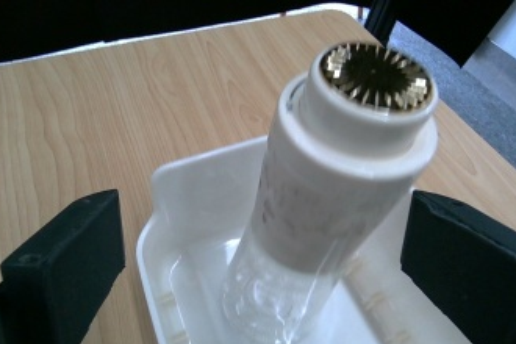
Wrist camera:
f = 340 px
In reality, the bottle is 4.0 cm wide.
